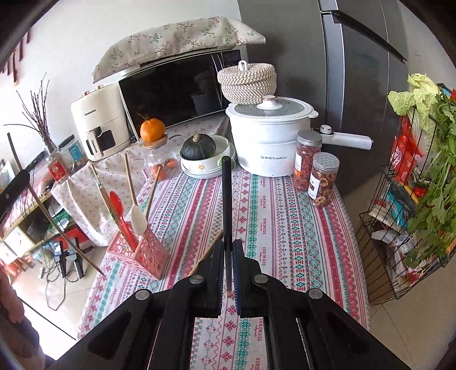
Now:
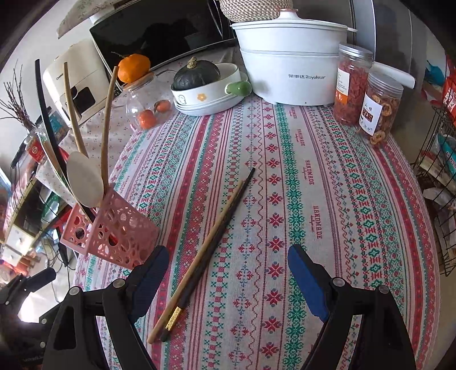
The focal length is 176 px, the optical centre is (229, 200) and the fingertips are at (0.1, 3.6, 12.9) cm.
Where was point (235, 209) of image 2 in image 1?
[216, 246]
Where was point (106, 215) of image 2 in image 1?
[144, 241]
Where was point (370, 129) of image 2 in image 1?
[313, 195]
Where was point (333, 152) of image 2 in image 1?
[284, 213]
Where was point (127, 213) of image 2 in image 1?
[154, 242]
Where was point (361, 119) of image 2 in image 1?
[308, 188]
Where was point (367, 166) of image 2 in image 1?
[307, 221]
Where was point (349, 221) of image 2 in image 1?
[285, 256]
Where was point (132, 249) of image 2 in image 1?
[153, 263]
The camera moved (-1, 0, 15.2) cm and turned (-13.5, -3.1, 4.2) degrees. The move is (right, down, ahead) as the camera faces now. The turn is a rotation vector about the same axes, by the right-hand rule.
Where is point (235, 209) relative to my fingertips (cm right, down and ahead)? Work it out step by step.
In image 1: (216, 246)
Lens distortion: small
Corrected for the turn = (216, 246) rotated by (13.5, 3.1, -4.2) degrees = (228, 204)
Disparity in x = 228 - 235 = -7 px, too small to triangulate
Depth by eye ~ 21.0 cm
Right of the camera = (x - centre x) * depth / focal length = (235 - 229) * 21.0 / 176 = 0.7 cm
Down from the camera = (y - centre y) * depth / focal length = (209 - 200) * 21.0 / 176 = 1.1 cm
Offset = (right, down, depth) - fingertips = (0.7, 1.1, 21.0) - (0.1, 3.6, 12.9) = (0.6, -2.5, 8.1) cm
Would closing now pinch that exact spot? no
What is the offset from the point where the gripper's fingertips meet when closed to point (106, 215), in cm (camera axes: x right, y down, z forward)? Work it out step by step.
In image 1: (144, 241)
Lens distortion: too large to triangulate
Depth by eye ~ 13.6 cm
Right of the camera ~ -11.6 cm
Down from the camera ~ 1.5 cm
Offset = (right, down, depth) - fingertips = (-11.6, 1.5, 13.6) - (0.1, 3.6, 12.9) = (-11.7, -2.1, 0.7) cm
Would closing now pinch that exact spot? no
